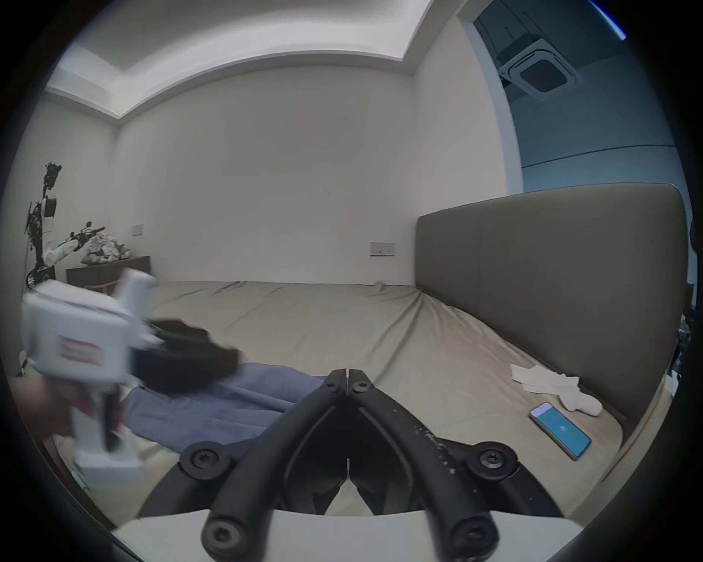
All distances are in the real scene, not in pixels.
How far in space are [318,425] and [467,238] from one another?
0.931 meters

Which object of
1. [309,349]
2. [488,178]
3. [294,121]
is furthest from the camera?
[294,121]

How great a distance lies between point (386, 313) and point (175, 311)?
38.07 inches

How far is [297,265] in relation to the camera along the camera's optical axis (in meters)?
1.398

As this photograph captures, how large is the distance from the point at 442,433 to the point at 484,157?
101.5 centimetres

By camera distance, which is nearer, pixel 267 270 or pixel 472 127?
pixel 472 127

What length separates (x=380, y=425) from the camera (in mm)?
64

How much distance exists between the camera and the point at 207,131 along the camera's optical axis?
3.622 feet

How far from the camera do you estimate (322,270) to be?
1.422 m

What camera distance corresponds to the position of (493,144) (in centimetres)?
61.5

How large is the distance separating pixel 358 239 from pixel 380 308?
0.631 m

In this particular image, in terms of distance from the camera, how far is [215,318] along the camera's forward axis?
0.716 metres

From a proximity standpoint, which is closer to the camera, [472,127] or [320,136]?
[472,127]

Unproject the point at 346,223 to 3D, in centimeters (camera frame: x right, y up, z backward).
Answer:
(-3.6, 39.7, -137.4)

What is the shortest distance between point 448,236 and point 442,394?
0.809 metres

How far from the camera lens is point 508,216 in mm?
542

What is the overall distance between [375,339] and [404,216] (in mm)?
1039

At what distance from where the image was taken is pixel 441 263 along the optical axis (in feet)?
3.442

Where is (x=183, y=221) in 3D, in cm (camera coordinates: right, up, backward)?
(-131.7, 47.2, -123.4)

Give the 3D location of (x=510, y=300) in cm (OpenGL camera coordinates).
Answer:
(52.5, -6.4, -55.3)

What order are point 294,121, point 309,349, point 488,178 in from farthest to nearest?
point 294,121 → point 488,178 → point 309,349

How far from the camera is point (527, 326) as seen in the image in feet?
1.557

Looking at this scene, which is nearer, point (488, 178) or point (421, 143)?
point (488, 178)
